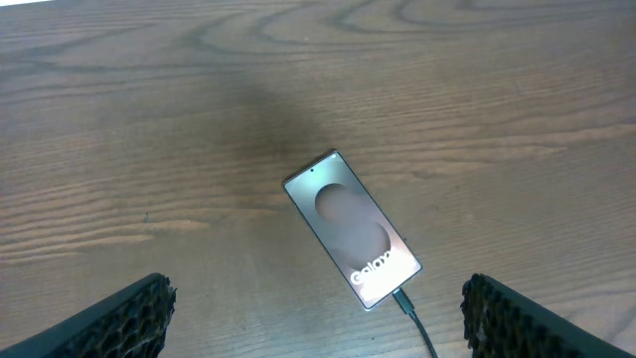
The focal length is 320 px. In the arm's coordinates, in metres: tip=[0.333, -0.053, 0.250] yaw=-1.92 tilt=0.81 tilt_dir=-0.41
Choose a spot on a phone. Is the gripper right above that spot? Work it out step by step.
Phone: at (376, 263)
Going straight down, the gripper lands at: (303, 295)
Error right in the picture ~ 0.076 m
Error up in the picture ~ 0.033 m
Picture right, in the arm's axes = (cos(yaw), sin(yaw)) = (cos(-1.92), sin(-1.92)) = (-0.342, -0.940)
Picture up, in the arm's axes = (-sin(yaw), cos(yaw)) = (0.940, -0.342)
Move = error right * picture right + error up * picture up = 0.076 * (-0.342, -0.940) + 0.033 * (0.940, -0.342) = (0.005, -0.083) m
Target = tip + move = (0.333, -0.053) + (0.005, -0.083) = (0.338, -0.136) m
Length of the move = sqrt(0.005**2 + (-0.083)**2) = 0.083 m
Lined up (within 0.02 m)? 0.083 >= 0.02, so no
